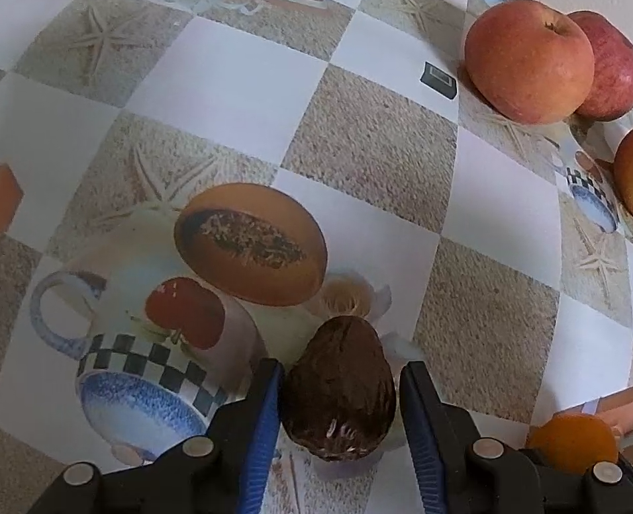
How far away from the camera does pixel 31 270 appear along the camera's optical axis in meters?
0.115

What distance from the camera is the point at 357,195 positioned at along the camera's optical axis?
15.2 cm

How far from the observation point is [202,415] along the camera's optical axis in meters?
0.118

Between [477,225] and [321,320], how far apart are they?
79 millimetres

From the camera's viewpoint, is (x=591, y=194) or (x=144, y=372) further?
(x=591, y=194)

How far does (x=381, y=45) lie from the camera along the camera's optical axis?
18.8cm

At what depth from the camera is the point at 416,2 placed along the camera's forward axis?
218 millimetres

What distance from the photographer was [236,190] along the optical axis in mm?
141

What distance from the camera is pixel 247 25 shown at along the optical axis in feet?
0.548

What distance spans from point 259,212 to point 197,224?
0.87 inches

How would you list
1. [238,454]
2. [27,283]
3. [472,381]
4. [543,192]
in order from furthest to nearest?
[543,192], [472,381], [27,283], [238,454]

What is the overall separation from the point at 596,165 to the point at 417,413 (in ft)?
0.741

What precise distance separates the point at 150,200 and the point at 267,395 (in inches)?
3.05

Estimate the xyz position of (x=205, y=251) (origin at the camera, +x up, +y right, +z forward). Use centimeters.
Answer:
(0.2, -3.7, 13.3)

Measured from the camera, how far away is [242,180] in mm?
143

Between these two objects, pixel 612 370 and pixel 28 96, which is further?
pixel 612 370

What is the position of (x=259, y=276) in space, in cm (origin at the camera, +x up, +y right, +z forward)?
(-0.7, -1.9, 13.6)

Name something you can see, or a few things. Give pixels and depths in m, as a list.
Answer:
- table (225, 89): 0.152 m
- dark brown avocado (337, 389): 0.112 m
